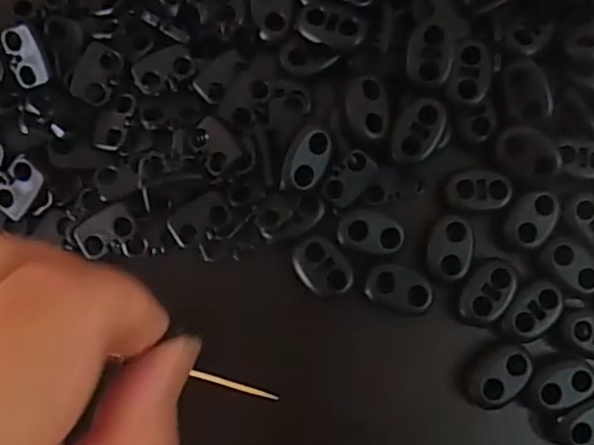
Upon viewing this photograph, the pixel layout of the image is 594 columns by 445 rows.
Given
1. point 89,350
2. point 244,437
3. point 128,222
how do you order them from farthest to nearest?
point 244,437 > point 128,222 > point 89,350

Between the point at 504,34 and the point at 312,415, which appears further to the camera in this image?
the point at 312,415

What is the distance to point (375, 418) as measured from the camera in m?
0.276

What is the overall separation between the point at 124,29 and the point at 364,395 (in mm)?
189

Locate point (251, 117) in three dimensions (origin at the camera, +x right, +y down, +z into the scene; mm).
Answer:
(-14, -31, 178)

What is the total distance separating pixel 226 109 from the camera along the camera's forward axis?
0.584 ft

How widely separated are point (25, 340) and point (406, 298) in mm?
110

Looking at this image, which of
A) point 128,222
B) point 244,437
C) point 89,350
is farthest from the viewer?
point 244,437

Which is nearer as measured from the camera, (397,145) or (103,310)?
(103,310)

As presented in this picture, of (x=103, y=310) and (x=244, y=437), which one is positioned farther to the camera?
(x=244, y=437)

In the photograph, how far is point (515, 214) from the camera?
0.185m

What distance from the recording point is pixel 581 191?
18.6cm

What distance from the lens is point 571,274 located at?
18.3 centimetres

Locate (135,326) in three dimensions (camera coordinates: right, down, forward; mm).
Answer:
(-32, 21, 120)

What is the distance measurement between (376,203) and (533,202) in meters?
0.049

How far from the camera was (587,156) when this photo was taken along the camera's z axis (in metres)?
0.187

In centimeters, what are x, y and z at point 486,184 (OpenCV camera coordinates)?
(5.8, -1.2, 18.4)

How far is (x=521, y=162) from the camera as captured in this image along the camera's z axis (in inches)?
7.13

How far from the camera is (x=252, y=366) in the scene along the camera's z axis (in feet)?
0.886

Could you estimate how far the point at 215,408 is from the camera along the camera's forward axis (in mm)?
260

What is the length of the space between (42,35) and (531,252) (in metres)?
0.161

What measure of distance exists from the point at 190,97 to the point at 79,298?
89 millimetres
